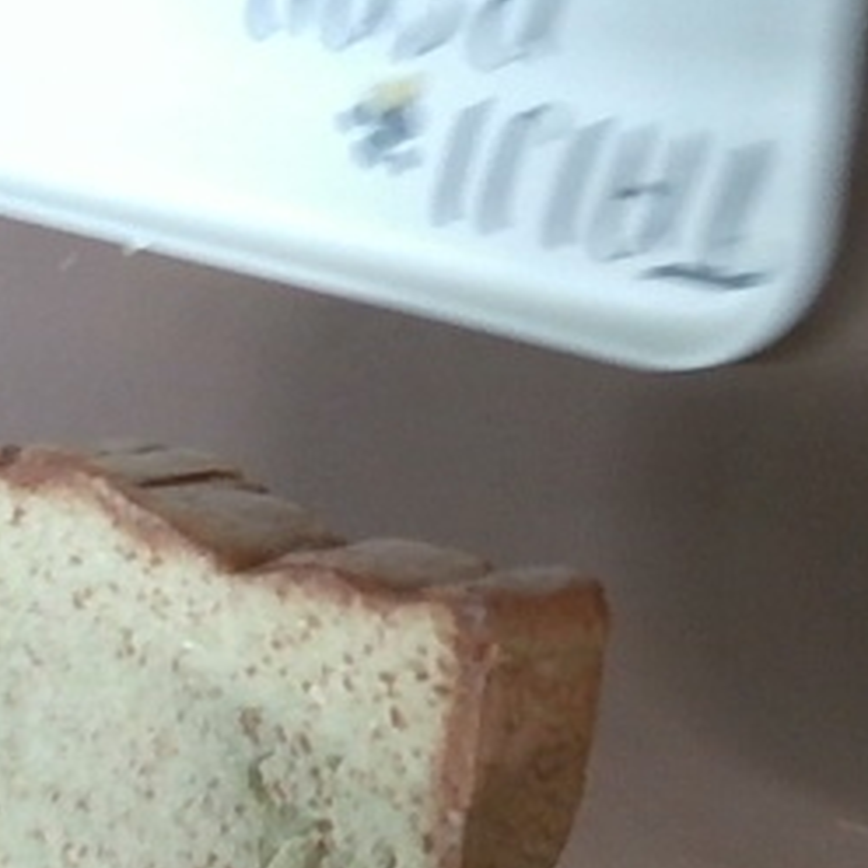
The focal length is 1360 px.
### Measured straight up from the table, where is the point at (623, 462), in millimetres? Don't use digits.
zero millimetres

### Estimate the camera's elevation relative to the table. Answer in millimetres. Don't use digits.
two hundred fifty-seven millimetres

